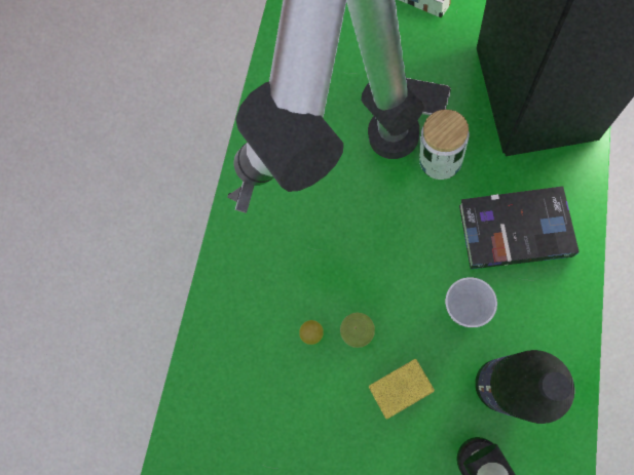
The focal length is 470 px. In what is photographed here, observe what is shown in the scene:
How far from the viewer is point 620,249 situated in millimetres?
1590

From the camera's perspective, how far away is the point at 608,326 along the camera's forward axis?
1.52 m

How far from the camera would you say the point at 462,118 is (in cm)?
80.3

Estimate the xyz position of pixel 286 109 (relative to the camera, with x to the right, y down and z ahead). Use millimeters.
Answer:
(-28, -123, 461)

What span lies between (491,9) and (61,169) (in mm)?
1885

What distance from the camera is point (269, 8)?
3.626ft

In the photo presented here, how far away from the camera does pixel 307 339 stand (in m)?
0.83

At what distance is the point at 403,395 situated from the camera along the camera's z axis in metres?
0.77

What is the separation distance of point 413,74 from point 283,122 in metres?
0.63

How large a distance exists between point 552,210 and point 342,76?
0.51m

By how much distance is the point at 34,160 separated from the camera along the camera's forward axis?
84.38 inches

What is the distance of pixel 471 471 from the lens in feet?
2.07

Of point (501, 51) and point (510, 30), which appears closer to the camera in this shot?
point (510, 30)

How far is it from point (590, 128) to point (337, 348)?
60.5 centimetres

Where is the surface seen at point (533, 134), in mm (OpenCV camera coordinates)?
(389, -184, 829)

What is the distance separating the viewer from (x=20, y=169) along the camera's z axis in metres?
2.14

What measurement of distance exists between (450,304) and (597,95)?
41.2cm

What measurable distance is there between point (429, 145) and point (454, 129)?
50mm

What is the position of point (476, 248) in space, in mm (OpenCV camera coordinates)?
(285, 20, 826)
